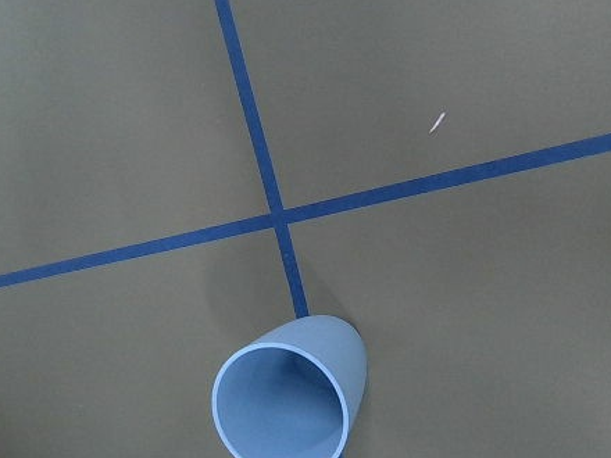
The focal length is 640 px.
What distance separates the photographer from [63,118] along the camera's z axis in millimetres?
492

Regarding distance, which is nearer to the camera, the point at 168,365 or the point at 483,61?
the point at 483,61

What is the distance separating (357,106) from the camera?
1.379 feet

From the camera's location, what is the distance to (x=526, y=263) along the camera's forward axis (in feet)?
1.314

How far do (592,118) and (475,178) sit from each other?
0.074m

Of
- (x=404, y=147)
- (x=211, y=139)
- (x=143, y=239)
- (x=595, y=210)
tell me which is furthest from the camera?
(x=143, y=239)

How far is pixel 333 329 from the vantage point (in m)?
0.406

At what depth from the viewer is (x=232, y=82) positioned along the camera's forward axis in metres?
0.445

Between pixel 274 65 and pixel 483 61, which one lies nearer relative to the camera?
pixel 483 61

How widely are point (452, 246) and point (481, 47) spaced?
0.124 meters

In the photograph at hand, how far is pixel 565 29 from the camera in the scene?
375 millimetres

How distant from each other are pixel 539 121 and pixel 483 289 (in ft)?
0.358

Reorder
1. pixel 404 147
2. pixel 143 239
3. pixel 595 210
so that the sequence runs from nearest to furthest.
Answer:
pixel 595 210
pixel 404 147
pixel 143 239

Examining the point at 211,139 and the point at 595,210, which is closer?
the point at 595,210

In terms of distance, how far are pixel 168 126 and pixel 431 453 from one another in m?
0.293

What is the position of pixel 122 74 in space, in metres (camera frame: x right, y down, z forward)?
(-0.135, -0.114, 0.471)

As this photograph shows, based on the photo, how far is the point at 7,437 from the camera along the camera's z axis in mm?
556

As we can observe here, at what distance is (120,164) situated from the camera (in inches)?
19.00

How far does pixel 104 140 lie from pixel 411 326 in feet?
0.868

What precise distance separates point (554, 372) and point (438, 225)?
0.116 metres

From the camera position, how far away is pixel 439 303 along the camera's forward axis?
1.382 ft

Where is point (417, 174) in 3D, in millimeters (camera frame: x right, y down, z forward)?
(72, -35, 414)

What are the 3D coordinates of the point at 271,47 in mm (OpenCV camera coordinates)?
(-23, -123, 433)
